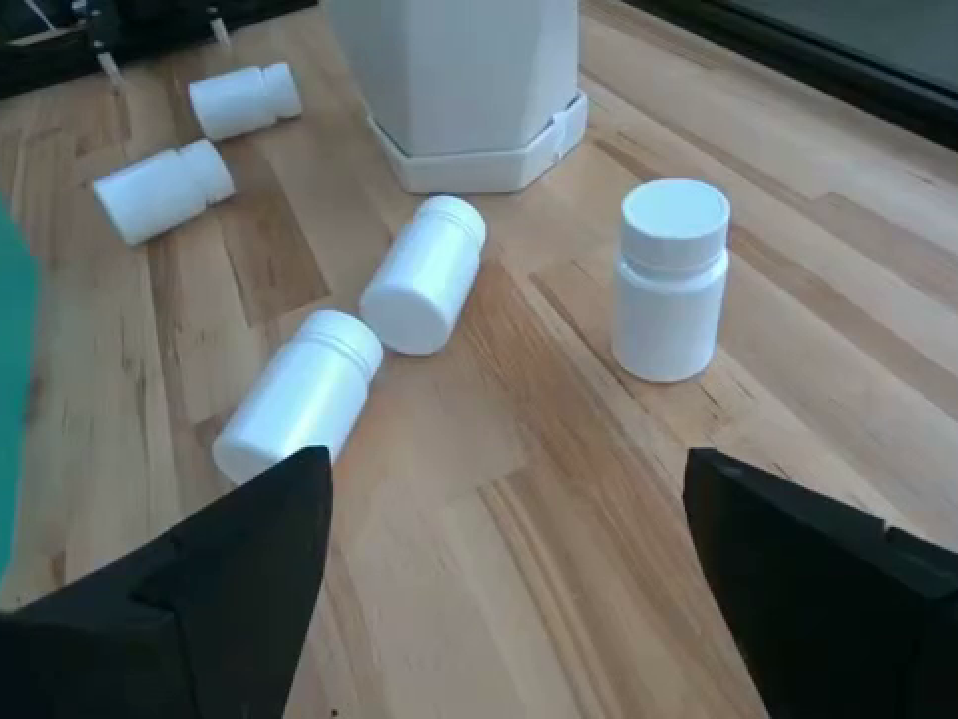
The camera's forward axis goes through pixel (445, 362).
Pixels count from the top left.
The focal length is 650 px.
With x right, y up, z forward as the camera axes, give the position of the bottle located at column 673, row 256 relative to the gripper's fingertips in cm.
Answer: 6.1, 5.3, 10.3
